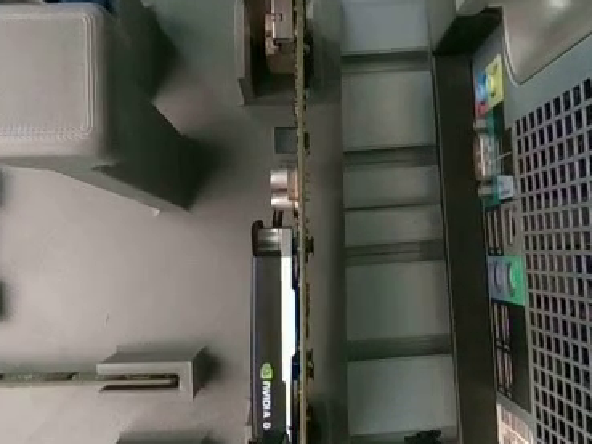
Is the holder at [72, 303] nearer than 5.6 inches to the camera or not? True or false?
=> False.
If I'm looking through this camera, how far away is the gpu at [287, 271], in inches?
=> About 7.1 inches.
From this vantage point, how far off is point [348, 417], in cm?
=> About 25.9 centimetres.
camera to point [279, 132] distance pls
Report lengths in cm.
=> About 18.8 centimetres.
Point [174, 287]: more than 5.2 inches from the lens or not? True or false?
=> True.
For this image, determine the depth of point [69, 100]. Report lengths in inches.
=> About 4.7 inches.
